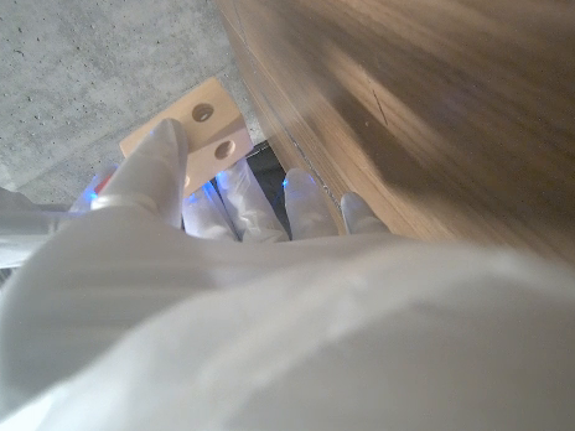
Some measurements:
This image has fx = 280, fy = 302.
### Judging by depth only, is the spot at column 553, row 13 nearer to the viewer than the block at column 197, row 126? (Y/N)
Y

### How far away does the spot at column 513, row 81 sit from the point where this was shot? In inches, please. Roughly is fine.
around 4in

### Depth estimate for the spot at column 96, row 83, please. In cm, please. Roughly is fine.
around 61cm

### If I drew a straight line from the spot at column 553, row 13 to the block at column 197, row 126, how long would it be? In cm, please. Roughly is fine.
around 12cm

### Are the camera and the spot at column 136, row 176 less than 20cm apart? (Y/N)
Y

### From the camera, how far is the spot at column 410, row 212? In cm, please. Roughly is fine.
around 20cm

